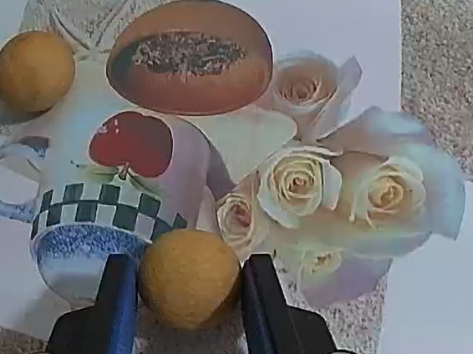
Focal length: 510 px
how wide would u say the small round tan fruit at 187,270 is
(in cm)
Looks like 2.4 centimeters.
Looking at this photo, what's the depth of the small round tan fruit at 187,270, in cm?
11.5 centimeters, roughly.
